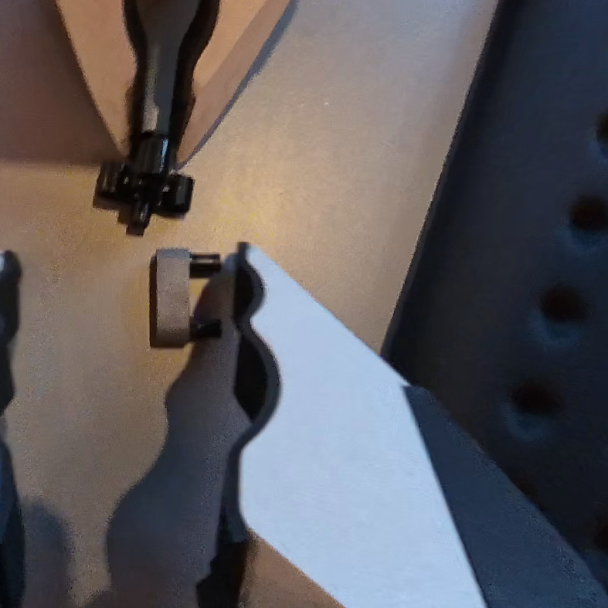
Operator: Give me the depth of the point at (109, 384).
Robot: 5.7 in
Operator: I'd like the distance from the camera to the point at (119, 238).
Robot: 5.9 in
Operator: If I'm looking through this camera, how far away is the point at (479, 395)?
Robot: 5.9 in
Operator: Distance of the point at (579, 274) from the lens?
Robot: 6.3 in
